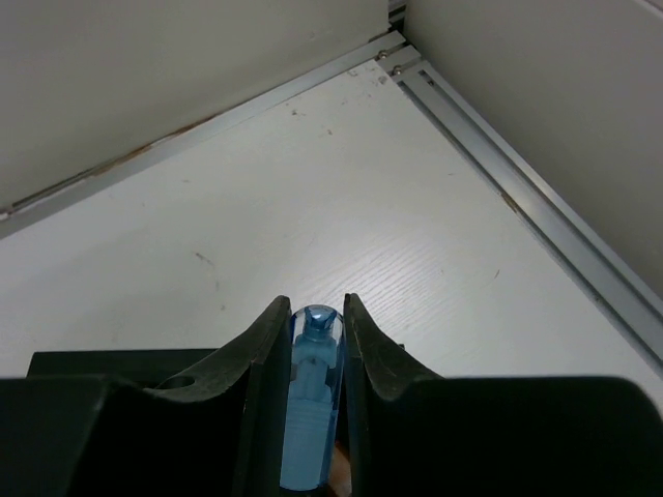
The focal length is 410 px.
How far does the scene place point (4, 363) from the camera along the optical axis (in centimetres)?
33.2

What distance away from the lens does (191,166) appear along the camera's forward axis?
1.328ft

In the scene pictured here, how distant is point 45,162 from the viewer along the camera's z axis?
1.279 ft

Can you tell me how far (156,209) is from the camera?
38.6 cm

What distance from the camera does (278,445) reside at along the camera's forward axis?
90mm

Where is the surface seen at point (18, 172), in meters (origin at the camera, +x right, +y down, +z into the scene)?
(-0.299, -0.075, 0.383)

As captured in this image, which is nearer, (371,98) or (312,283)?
(312,283)

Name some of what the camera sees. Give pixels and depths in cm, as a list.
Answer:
- blue pen (309, 414): 15.1 cm

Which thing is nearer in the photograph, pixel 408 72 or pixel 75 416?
pixel 75 416

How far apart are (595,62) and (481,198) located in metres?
0.134

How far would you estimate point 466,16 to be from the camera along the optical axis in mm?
405

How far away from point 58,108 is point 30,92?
0.024 m

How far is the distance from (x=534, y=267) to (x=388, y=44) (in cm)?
31.1

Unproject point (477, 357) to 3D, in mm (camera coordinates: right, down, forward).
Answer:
(113, 84, 322)

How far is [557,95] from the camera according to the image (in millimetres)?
358

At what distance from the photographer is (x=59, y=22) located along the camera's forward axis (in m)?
0.311

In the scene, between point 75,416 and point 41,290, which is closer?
point 75,416

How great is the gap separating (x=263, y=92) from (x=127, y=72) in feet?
0.475
